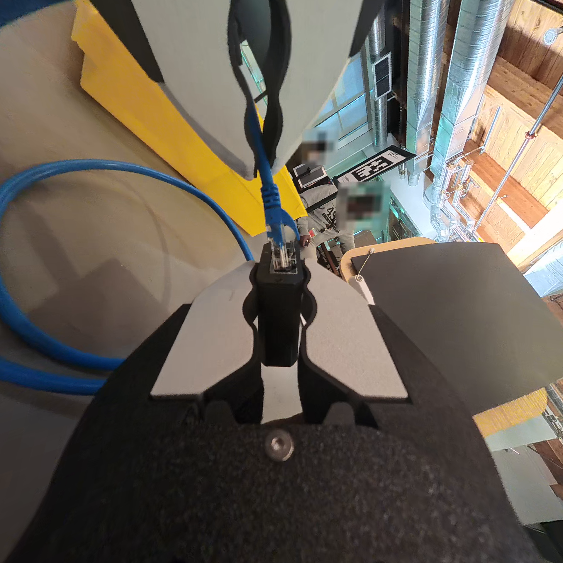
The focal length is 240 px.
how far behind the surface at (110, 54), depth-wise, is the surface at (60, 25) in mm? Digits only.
29

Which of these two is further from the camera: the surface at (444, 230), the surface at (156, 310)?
surface at (444, 230)

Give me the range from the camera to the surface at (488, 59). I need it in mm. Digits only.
2523

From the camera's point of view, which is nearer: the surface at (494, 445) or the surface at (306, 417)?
surface at (306, 417)

